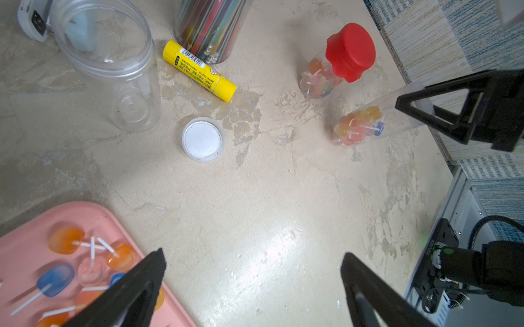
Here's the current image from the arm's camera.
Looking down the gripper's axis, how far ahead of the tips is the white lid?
Estimated 0.162 m.
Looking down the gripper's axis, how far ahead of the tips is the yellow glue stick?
Estimated 0.191 m.
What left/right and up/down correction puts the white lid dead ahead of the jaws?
About 0.066 m to the left and 0.000 m up.
